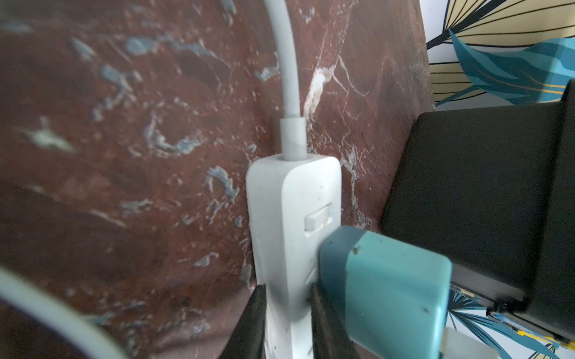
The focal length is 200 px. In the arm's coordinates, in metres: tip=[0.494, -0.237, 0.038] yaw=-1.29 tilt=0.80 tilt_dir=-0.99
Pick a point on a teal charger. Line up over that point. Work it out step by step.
Teal charger: pixel (384, 279)
Spot straight below the gripper: (286, 292)
Offset right in the picture ≈ 0.015 m
Offset up in the picture ≈ 0.020 m
Picture right, in the arm's axes = (cos(yaw), sin(yaw)) = (cos(-1.29), sin(-1.29)) = (0.277, -0.961)
Picture up, in the arm's axes = (-sin(yaw), cos(yaw)) = (0.961, 0.277)
Move = offset right × picture right + offset up × picture up = 0.015 × (0.277, -0.961) + 0.020 × (0.961, 0.277) = (0.023, -0.009) m
Target = tip + move = (0.494, -0.237) + (0.023, -0.009) = (0.517, -0.246) m
Distance to move = √(0.023² + (-0.009)²) = 0.025 m
Already lined up (within 0.02 m)? 0.025 ≥ 0.02, so no
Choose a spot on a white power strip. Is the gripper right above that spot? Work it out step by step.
White power strip: pixel (294, 190)
Spot straight below the gripper: (286, 292)
Offset right in the picture ≈ -0.001 m
Offset up in the picture ≈ 0.049 m
Picture right, in the arm's axes = (cos(yaw), sin(yaw)) = (cos(-1.29), sin(-1.29)) = (0.277, -0.961)
Picture up, in the arm's axes = (-sin(yaw), cos(yaw)) = (0.961, 0.277)
Move = offset right × picture right + offset up × picture up = -0.001 × (0.277, -0.961) + 0.049 × (0.961, 0.277) = (0.047, 0.015) m
Target = tip + move = (0.494, -0.237) + (0.047, 0.015) = (0.541, -0.222) m
Distance to move = √(0.047² + 0.015²) = 0.049 m
Lined up (within 0.02 m)? 0.049 ≥ 0.02, so no
